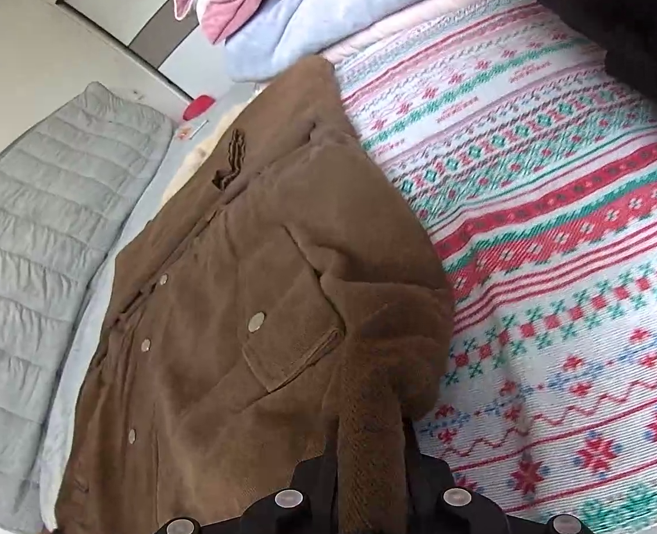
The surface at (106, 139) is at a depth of 130.0 centimeters.
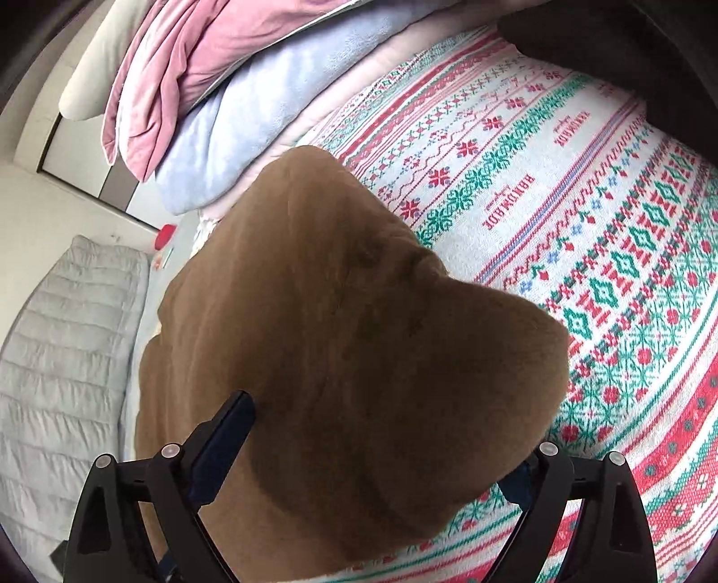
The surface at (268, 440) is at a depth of 12.0 centimeters.
